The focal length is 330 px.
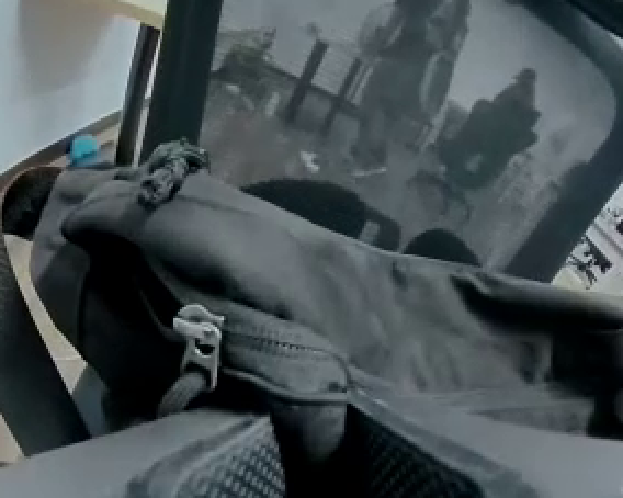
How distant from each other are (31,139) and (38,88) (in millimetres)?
181

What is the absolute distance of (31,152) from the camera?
943 mm

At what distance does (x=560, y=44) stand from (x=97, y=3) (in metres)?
0.965

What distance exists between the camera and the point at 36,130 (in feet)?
3.022

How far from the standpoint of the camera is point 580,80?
0.857ft

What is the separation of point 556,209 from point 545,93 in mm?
135

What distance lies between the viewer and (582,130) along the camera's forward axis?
289 mm

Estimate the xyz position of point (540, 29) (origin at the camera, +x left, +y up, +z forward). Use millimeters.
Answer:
(-221, 208, 242)

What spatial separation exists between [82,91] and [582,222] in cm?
154.3

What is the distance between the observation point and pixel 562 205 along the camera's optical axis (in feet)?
1.079

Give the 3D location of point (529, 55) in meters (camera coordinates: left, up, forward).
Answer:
(-0.213, 0.186, 0.258)

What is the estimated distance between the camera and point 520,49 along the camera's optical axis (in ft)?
0.840

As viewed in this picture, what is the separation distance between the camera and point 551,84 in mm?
269

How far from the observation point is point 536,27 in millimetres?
242

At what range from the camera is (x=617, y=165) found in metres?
0.294

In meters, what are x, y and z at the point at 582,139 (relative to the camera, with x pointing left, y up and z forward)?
(-0.300, 0.118, 0.294)
